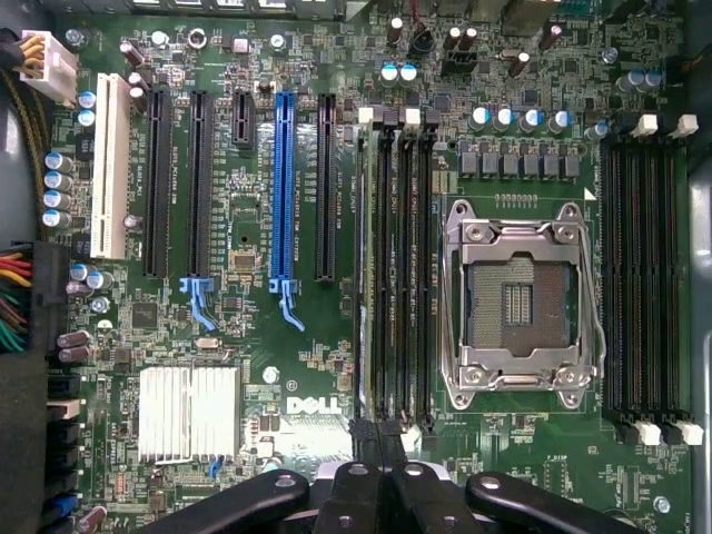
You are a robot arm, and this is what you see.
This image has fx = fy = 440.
Question: If you stretched a string from the ram seen at (364, 267) straight to the point at (628, 342), how long would it be (millimetres)? Just the number.
Answer: 136

Question: If you stretched a string from the point at (436, 154) straight to the point at (562, 156), how long would it be (millimetres)? Just the number.
Answer: 64

Question: If you stretched a string from the point at (67, 384) straight to the point at (660, 513), how long would it be (millimetres)? Just the number.
Answer: 297

Question: If you stretched a string from the point at (352, 498) straight to the point at (450, 52), how long would it be (millimetres)? Just the number.
Answer: 203

Question: Depth to the ram seen at (364, 267), please. Give it in millimetres. Just the number.
Answer: 215

Question: Need depth of the point at (436, 154) from the camera. Give it in millimetres. Just the number.
Answer: 220

